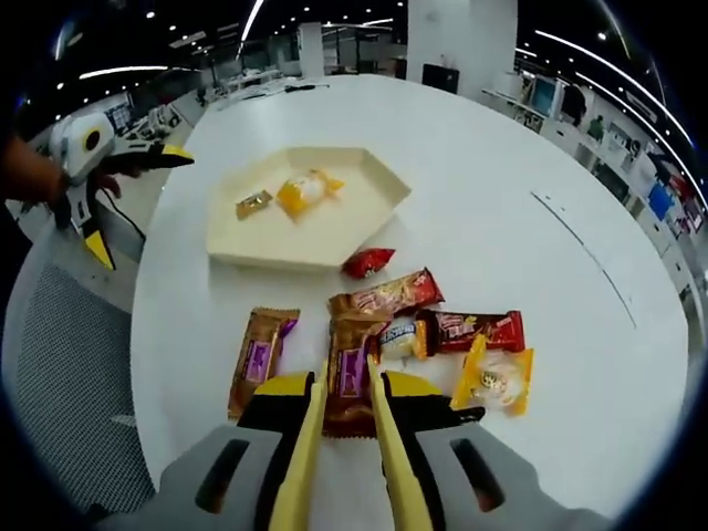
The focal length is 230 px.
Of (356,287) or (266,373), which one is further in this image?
(356,287)

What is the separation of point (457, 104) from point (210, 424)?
1.055m

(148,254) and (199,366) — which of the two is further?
(148,254)

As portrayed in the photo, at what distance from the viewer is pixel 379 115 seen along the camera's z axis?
0.481 meters

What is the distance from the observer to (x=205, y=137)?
49.7 cm

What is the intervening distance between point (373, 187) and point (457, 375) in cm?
21.3

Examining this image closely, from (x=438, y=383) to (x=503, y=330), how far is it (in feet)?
0.215

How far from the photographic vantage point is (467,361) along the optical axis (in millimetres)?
125

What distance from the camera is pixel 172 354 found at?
0.151m

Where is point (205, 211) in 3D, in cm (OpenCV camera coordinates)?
(-19.4, -7.9, 26.5)

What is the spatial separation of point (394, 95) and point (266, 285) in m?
0.853

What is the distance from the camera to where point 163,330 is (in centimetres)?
16.4

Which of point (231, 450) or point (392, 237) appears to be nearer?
point (231, 450)

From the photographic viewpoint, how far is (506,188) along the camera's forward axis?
0.286 meters

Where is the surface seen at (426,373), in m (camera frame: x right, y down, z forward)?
(0.053, 0.071, 0.144)

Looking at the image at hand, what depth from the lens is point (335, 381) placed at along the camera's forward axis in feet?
0.392

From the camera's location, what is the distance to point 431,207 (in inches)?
9.86

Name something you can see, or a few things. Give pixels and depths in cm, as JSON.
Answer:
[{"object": "cream hexagonal tray", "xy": [305, 237], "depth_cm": 21.8}, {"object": "small gold candy", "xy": [253, 204], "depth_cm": 24.2}, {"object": "brown wrapped snack bar", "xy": [351, 376], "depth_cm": 12.0}, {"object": "small red candy", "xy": [366, 262], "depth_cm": 18.1}, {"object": "white table", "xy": [487, 166], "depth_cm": 32.7}, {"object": "reddish-brown bar", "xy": [384, 295], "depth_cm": 16.7}]
